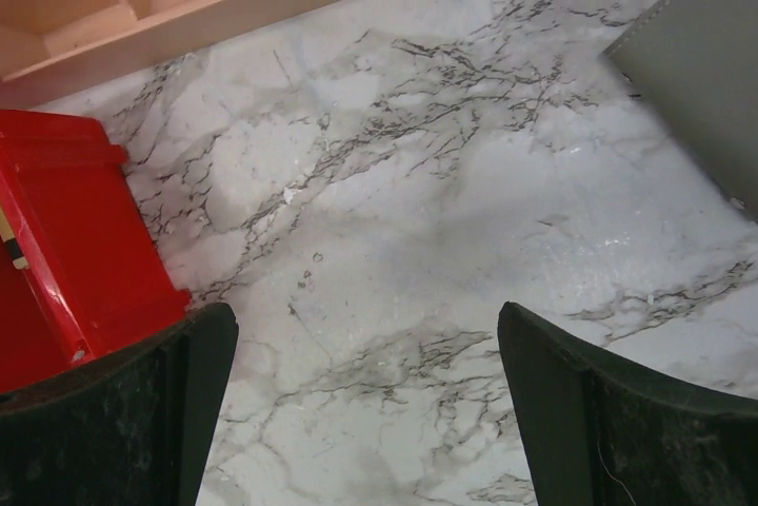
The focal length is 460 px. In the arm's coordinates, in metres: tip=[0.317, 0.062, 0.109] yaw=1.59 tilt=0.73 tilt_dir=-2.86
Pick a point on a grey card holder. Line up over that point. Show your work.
Grey card holder: pixel (720, 58)
Where the gripper would land: (412, 261)
Offset right in the image: about 0.128 m
Offset up in the image: about 0.090 m
Image right, in the arm's axes = (cos(yaw), sin(yaw)) = (cos(1.59), sin(1.59)) = (-0.019, 1.000)
Image up, in the arm's axes = (-sin(yaw), cos(yaw)) = (-1.000, -0.019)
Move = offset right * image right + offset up * image up = 0.128 * (-0.019, 1.000) + 0.090 * (-1.000, -0.019) = (-0.092, 0.126) m
Target = tip + move = (0.317, 0.062) + (-0.092, 0.126) = (0.225, 0.188) m
Distance to move = sqrt((-0.092)^2 + 0.126^2) = 0.156 m
Already lined up (within 0.02 m)? 0.156 >= 0.02, so no
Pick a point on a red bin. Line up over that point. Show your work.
Red bin: pixel (28, 320)
Where the gripper would land: (412, 261)
Offset right in the image: about -0.233 m
Offset up in the image: about -0.041 m
Image right, in the arm's axes = (cos(yaw), sin(yaw)) = (cos(1.59), sin(1.59)) = (-0.019, 1.000)
Image up, in the arm's axes = (-sin(yaw), cos(yaw)) = (-1.000, -0.019)
Move = offset right * image right + offset up * image up = -0.233 * (-0.019, 1.000) + (-0.041) * (-1.000, -0.019) = (0.045, -0.232) m
Target = tip + move = (0.317, 0.062) + (0.045, -0.232) = (0.362, -0.170) m
Distance to move = sqrt(0.045^2 + (-0.232)^2) = 0.236 m
Already lined up (within 0.02 m)? 0.236 >= 0.02, so no
